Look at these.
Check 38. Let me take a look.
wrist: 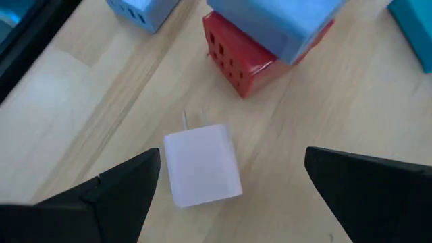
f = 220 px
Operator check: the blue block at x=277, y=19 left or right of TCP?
I'd say right.
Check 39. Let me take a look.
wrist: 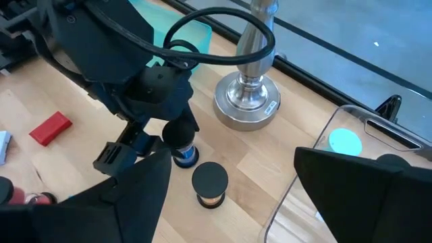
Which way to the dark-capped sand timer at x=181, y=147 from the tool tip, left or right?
Pretty sure it's left.
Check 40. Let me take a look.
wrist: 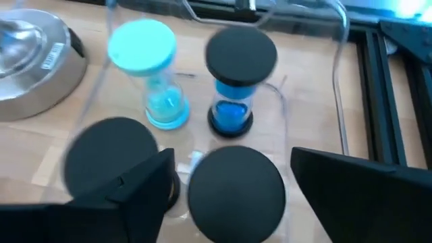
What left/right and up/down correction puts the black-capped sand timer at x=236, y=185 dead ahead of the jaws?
0.1 cm to the left and 1.0 cm down, then it's aligned.
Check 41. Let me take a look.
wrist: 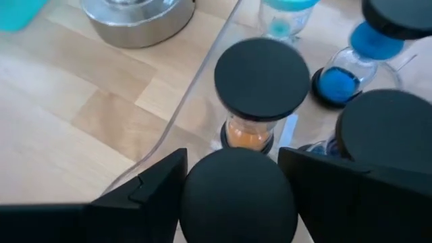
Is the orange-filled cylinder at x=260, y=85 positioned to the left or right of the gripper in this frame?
right
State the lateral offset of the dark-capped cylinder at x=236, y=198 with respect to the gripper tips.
Roughly 0.3 cm to the left.
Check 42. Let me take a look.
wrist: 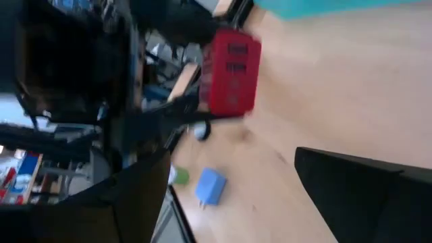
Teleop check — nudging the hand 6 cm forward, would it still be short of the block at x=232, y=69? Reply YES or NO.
NO
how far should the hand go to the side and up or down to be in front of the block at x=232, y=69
I'd say 0.1 cm to the left and 3.9 cm up.
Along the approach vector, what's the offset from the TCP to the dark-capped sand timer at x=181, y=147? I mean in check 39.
17.5 cm forward.
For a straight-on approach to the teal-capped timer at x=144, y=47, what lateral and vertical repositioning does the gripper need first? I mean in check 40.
Just 5.6 cm to the left and 5.1 cm up.
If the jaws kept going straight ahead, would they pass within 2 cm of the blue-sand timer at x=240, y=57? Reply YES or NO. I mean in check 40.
NO
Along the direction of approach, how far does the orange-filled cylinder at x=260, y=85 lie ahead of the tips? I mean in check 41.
Something like 0.7 cm.
